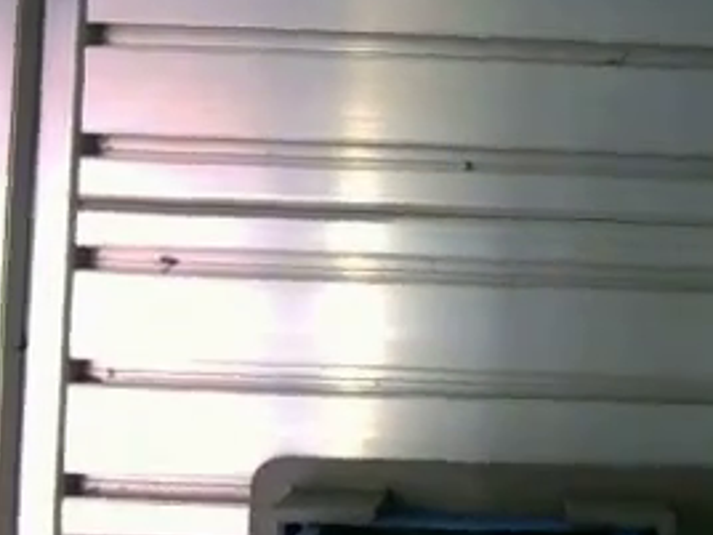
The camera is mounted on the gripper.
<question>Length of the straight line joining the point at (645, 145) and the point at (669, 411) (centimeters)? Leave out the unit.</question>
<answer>9.4</answer>
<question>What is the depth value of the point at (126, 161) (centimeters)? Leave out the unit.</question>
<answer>39.1</answer>
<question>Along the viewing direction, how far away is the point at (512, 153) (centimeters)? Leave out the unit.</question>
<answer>37.3</answer>
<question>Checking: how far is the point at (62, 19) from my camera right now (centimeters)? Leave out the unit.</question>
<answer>39.4</answer>
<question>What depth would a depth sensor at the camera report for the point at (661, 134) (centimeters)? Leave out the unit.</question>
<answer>36.4</answer>
